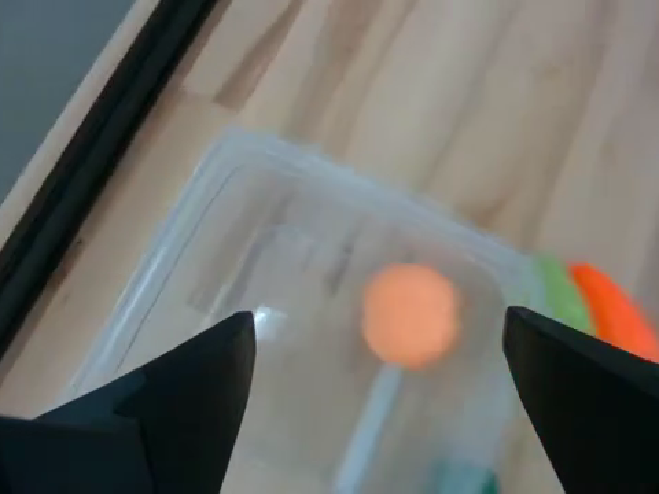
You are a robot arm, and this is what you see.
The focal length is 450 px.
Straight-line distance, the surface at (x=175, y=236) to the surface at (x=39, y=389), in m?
0.128 m
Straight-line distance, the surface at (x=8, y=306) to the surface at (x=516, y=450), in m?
0.288 m
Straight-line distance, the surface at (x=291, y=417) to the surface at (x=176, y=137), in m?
0.177 m
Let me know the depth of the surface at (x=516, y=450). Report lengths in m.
0.248 m
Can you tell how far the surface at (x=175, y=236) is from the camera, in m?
0.194 m
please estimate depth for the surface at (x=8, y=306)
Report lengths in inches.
9.2 in
